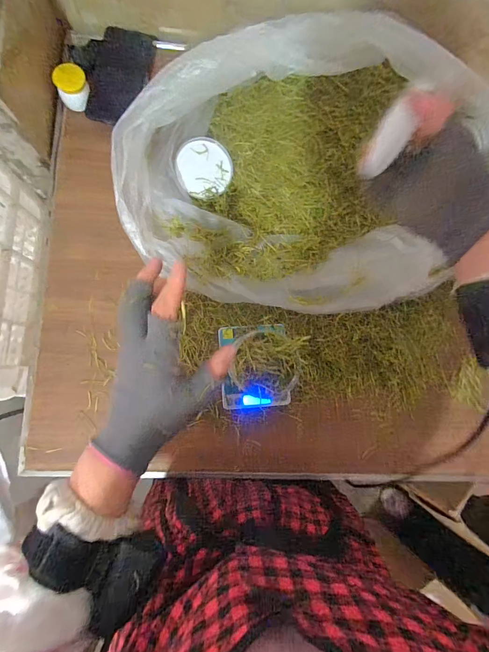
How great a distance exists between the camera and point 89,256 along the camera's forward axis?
52.4 centimetres

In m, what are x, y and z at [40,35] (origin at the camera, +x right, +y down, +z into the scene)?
(-0.301, -0.429, 0.494)

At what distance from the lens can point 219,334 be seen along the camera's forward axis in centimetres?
51.4

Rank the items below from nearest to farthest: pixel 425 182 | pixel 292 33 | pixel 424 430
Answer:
1. pixel 425 182
2. pixel 292 33
3. pixel 424 430

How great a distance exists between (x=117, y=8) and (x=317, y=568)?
786mm

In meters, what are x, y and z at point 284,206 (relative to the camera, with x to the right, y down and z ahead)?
(0.063, -0.187, 0.522)

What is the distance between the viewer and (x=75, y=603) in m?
0.240

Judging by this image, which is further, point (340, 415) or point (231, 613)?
point (340, 415)

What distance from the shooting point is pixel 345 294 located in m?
0.475

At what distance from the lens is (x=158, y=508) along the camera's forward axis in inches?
17.74

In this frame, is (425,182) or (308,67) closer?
(425,182)

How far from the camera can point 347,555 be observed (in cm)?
36.2

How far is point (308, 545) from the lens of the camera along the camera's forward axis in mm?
343

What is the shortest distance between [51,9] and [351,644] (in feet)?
2.676

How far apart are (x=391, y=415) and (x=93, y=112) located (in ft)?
2.365

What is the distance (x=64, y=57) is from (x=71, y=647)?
2.521ft

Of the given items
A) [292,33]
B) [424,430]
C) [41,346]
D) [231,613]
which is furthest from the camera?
[424,430]

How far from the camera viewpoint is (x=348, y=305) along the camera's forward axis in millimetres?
478

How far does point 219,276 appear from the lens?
1.586 ft

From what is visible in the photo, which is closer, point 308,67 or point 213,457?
point 308,67

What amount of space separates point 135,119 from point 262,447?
0.476 m

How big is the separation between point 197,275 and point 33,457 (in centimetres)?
35.4

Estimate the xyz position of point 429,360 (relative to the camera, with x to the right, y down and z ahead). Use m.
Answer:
(0.307, 0.057, 0.555)
